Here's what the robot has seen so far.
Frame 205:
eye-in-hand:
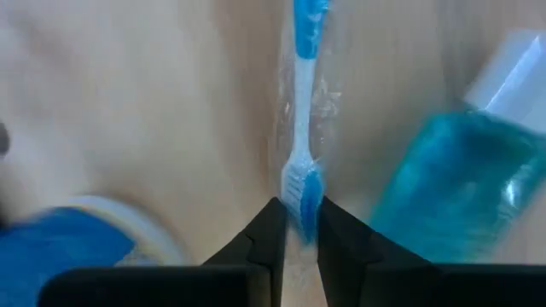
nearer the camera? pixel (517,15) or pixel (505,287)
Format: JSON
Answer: {"estimate": "pixel (505,287)"}
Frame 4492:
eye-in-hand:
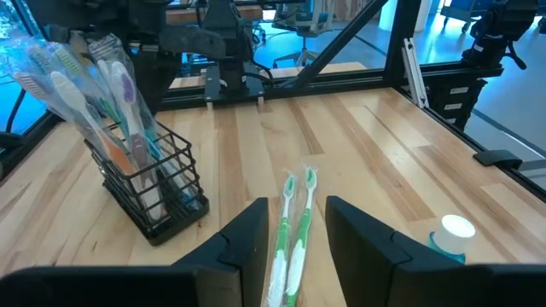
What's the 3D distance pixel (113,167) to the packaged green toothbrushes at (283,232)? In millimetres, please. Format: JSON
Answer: {"estimate_mm": 188}
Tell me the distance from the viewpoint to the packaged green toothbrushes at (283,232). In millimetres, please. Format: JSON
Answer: {"estimate_mm": 306}
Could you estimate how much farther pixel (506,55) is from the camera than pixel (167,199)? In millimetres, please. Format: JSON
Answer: {"estimate_mm": 340}
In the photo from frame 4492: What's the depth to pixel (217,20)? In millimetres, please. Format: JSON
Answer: {"estimate_mm": 492}
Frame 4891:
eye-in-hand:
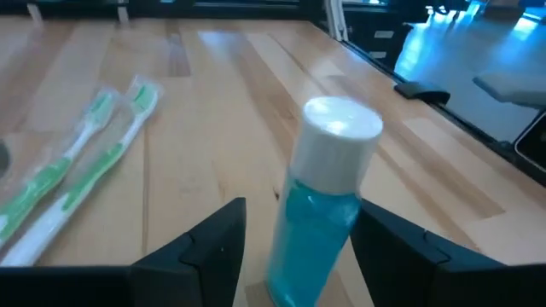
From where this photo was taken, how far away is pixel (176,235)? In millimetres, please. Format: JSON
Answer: {"estimate_mm": 143}
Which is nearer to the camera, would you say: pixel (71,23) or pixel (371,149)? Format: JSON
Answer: {"estimate": "pixel (371,149)"}
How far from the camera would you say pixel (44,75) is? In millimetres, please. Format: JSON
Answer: {"estimate_mm": 257}
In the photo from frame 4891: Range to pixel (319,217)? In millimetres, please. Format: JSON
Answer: {"estimate_mm": 82}
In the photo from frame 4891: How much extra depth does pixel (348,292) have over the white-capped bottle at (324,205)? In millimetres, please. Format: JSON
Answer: {"estimate_mm": 50}
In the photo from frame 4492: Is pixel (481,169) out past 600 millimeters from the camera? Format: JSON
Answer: {"estimate": false}
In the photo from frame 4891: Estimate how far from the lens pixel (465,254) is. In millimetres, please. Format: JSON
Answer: {"estimate_mm": 62}
